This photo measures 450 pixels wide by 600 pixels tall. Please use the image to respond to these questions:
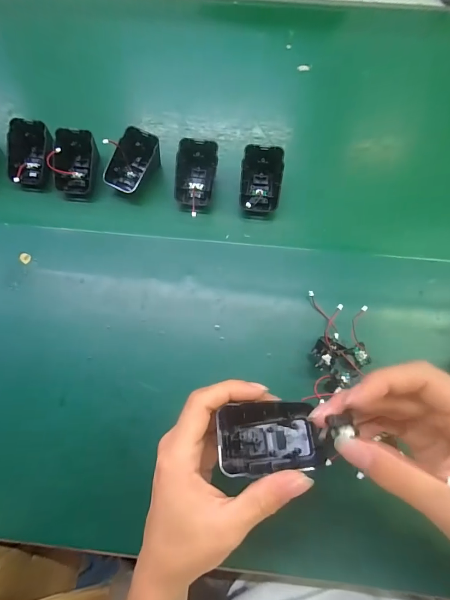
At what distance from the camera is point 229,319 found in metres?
0.343

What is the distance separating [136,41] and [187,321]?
1.504 ft

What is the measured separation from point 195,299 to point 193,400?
146 millimetres

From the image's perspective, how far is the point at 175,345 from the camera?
0.337 metres

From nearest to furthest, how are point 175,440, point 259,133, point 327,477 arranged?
1. point 175,440
2. point 327,477
3. point 259,133

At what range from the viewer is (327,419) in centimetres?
19.8

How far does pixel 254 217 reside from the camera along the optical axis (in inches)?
15.34

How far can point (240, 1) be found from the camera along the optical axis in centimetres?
49.8

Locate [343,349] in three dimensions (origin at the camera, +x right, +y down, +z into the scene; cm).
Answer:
(11.0, 4.6, 31.8)

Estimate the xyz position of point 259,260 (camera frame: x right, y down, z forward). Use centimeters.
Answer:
(3.5, -4.1, 34.9)

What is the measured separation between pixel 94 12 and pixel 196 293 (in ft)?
1.530

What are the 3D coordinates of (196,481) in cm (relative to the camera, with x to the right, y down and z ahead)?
(-1.7, 11.1, 20.9)

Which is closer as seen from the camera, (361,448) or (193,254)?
(361,448)

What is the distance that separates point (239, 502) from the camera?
206 mm

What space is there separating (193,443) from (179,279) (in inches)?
7.18

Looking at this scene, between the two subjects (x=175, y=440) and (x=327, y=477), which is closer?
(x=175, y=440)

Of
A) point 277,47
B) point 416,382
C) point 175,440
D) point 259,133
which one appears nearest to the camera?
point 416,382

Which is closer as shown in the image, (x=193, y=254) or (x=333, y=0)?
(x=193, y=254)

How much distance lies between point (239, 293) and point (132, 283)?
0.113 metres

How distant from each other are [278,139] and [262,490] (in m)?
0.383

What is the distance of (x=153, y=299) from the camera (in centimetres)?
35.0

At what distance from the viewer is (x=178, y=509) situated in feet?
0.693

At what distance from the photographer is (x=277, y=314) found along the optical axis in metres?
0.342
